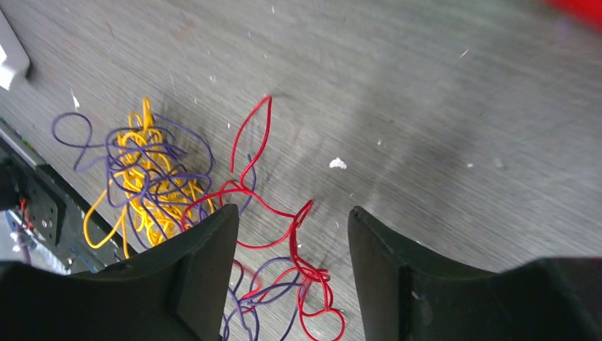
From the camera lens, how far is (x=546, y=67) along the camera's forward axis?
0.125 m

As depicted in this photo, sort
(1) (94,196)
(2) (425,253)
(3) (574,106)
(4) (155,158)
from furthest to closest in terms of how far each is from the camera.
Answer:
(1) (94,196), (4) (155,158), (3) (574,106), (2) (425,253)

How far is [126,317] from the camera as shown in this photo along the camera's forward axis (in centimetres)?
5.5

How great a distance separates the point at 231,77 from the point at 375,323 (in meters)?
0.169

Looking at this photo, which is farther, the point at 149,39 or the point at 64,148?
the point at 64,148

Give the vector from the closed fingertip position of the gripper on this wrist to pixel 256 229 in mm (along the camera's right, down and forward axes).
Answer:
(-26, 21, 71)

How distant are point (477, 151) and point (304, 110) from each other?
0.094 metres

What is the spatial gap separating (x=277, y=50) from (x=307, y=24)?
0.023 metres

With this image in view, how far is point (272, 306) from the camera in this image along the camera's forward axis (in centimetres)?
22.9

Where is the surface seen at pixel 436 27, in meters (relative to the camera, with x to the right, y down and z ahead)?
(0.065, -0.068, 0.141)

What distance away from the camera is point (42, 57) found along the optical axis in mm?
317

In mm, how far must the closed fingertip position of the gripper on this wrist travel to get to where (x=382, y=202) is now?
55

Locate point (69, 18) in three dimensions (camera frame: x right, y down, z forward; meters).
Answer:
(-0.209, -0.143, 0.278)

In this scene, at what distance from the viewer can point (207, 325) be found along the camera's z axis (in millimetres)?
98

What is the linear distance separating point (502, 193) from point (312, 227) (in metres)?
0.106

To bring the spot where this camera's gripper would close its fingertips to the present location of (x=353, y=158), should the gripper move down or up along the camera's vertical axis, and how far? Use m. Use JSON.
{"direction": "up", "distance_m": 0.027}

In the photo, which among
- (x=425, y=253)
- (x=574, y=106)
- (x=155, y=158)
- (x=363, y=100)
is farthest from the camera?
(x=155, y=158)

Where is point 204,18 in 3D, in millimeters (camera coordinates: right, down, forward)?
(-63, -104, 205)

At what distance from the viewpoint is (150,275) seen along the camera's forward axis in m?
0.064

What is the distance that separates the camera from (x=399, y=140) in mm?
160

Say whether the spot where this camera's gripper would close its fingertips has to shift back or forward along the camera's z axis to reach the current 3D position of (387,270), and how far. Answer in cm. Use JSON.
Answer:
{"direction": "back", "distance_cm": 6.6}

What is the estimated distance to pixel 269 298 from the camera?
229 millimetres

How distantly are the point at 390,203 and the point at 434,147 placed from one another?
38 millimetres

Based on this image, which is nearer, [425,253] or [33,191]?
[425,253]

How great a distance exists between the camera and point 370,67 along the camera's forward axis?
0.159 m

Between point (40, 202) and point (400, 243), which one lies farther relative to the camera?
point (40, 202)

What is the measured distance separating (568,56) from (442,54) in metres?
0.046
